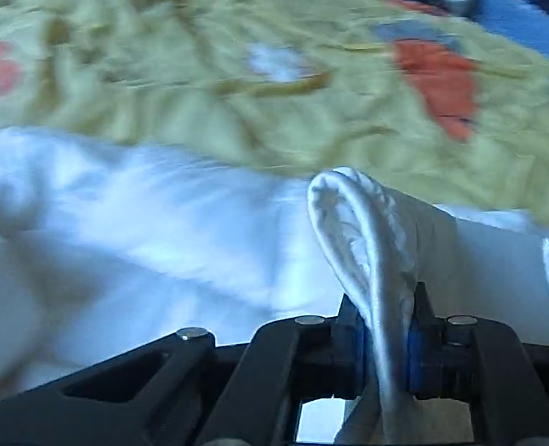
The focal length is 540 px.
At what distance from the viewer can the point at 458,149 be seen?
0.386 m

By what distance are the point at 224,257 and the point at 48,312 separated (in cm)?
8.4

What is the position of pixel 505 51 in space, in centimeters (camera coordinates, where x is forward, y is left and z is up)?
(52.6, -24.8, 18.6)

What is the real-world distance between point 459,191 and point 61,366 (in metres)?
0.274

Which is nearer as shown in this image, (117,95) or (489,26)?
(117,95)

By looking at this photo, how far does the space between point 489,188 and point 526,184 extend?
3.7 cm

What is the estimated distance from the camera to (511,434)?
0.062 metres

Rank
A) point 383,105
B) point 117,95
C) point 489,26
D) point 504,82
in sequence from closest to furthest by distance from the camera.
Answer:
point 117,95 → point 383,105 → point 504,82 → point 489,26

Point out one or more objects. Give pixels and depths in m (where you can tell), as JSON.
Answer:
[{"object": "white garment", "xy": [370, 256]}, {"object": "yellow bedspread", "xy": [162, 48], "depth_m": 0.402}]

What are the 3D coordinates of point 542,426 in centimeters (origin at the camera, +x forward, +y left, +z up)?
(6.3, -3.5, -2.9)

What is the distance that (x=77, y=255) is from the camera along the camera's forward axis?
0.771 feet

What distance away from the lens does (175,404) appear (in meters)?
0.080

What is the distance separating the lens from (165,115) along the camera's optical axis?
34.5 cm

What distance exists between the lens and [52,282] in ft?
0.739

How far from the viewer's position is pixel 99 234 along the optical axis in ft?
0.792

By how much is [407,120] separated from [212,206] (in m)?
0.210

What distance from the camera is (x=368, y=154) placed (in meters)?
0.362

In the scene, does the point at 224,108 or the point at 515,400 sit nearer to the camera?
the point at 515,400
